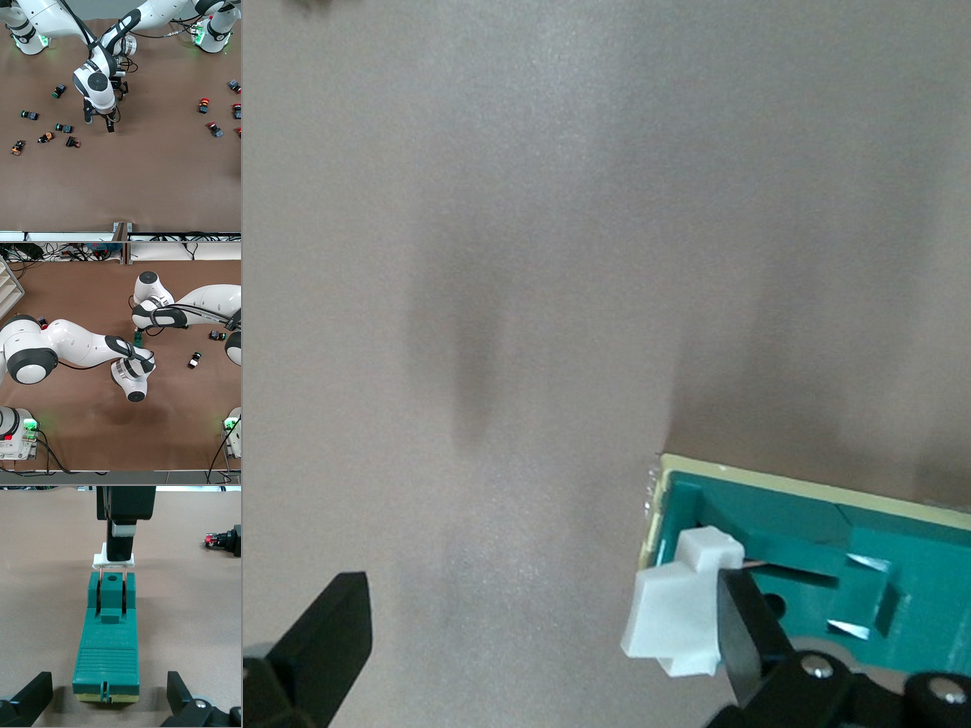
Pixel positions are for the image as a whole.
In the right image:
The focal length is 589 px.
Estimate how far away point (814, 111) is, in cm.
17.5
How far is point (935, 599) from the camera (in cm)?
16.4
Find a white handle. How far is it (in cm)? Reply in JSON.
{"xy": [677, 614], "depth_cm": 14.8}
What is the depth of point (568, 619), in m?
0.21
